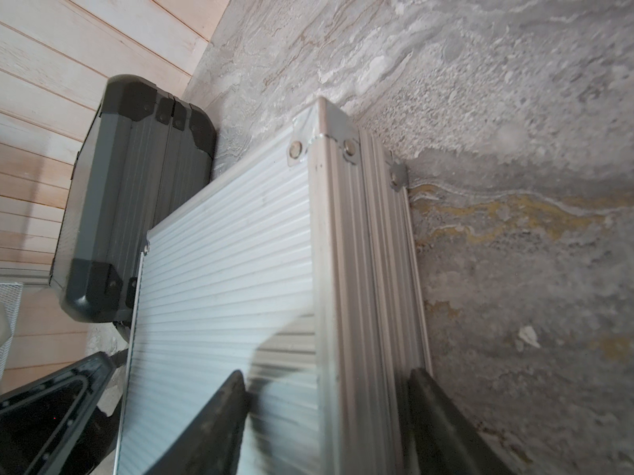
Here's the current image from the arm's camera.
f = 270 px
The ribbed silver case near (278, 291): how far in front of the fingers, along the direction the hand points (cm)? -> Roughly 1.8 centimetres.
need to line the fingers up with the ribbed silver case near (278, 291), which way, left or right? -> Left.
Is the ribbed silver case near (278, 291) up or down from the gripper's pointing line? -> Up.
